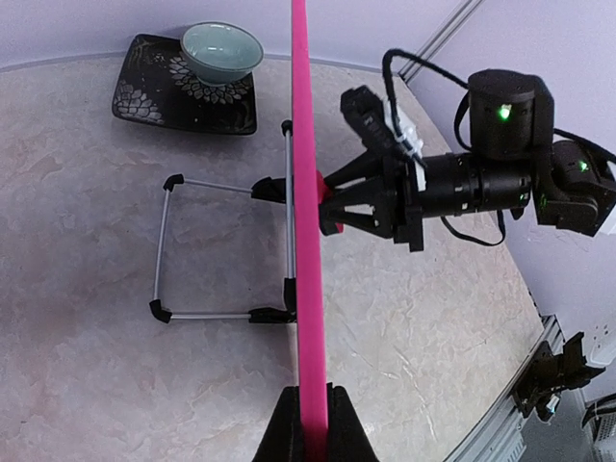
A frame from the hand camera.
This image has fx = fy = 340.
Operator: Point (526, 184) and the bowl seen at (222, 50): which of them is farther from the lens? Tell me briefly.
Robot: Probably the bowl seen at (222, 50).
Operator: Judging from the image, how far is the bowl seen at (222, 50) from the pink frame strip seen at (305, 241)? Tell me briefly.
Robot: About 46.7 cm.
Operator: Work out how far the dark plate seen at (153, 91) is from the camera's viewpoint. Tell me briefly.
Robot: It's 39.9 cm away.
